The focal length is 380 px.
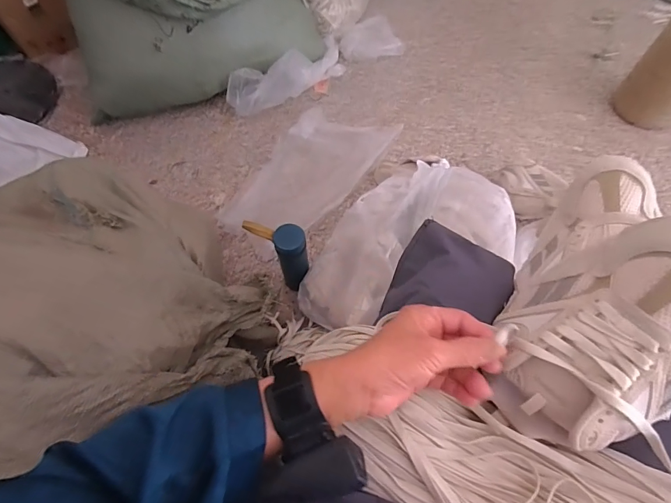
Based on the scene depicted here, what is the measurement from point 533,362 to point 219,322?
1.555 ft

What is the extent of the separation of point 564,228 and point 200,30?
3.198ft

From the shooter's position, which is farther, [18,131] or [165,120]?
[165,120]

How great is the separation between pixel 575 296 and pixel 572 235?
8.6cm

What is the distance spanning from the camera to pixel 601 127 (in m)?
1.134

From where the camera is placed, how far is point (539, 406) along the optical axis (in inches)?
12.56

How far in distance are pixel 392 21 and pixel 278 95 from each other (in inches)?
21.97

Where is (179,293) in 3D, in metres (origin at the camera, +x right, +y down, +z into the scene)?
(-0.236, 0.063, 0.579)

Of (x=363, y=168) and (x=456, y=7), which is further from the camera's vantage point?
(x=456, y=7)

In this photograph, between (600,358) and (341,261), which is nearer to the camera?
(600,358)

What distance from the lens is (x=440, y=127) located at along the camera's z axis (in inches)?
45.08

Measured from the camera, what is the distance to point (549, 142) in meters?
1.121

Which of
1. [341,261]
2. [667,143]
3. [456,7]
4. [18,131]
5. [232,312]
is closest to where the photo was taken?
[232,312]

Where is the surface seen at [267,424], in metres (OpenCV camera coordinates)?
(-0.049, 0.126, 0.278)

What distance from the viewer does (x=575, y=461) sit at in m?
0.326

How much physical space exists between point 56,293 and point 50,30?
1.148 metres

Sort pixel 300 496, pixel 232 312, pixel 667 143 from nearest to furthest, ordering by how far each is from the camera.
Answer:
pixel 300 496
pixel 232 312
pixel 667 143

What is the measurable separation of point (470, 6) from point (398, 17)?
0.302 metres

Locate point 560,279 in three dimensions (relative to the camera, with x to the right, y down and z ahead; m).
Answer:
(0.196, 0.024, 0.333)

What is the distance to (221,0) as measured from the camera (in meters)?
0.936

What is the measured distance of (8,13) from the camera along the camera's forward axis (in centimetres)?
104.3

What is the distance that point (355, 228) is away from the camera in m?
0.792

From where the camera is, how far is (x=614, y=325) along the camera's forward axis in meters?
0.285
